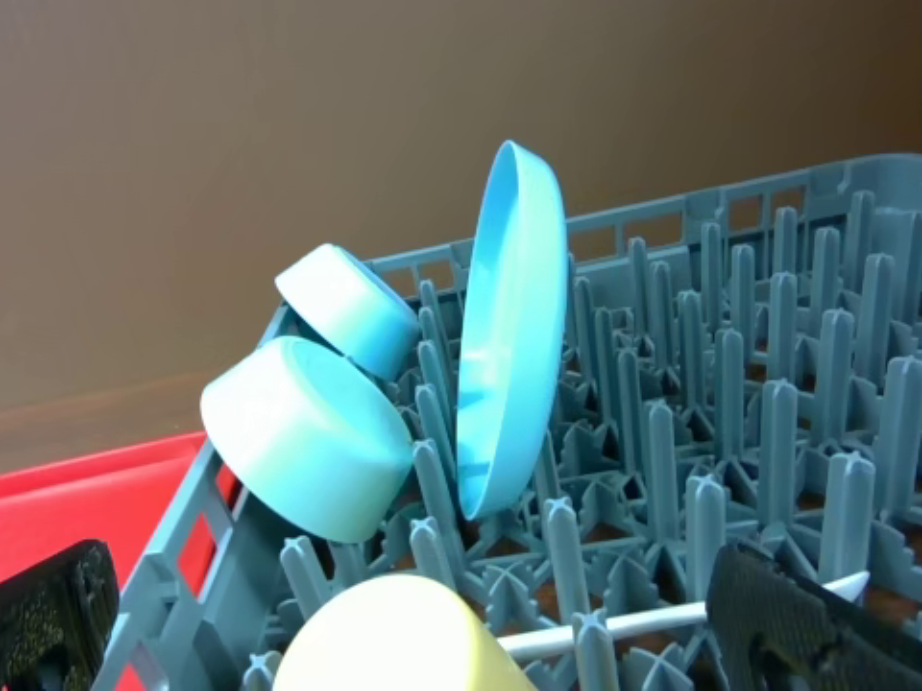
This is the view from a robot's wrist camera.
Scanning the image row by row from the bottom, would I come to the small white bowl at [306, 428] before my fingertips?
No.
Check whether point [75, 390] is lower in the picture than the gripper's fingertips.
No.
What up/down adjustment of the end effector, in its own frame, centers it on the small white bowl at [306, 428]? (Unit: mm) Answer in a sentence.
The TCP, moving up or down in the gripper's frame to center on the small white bowl at [306, 428], needs to go 82 mm down.
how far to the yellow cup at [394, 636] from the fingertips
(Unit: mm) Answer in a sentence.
From the fingertips, the distance to the yellow cup at [394, 636] comes to 78 mm.
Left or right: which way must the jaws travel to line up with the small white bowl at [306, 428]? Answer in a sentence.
In the photo, the small white bowl at [306, 428] is found to the left of the gripper.
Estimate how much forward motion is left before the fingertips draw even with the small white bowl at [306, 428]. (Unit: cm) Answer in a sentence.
Ignoring sideways offset, the small white bowl at [306, 428] is ahead of the fingertips along the gripper's pointing direction by 17.0 cm.
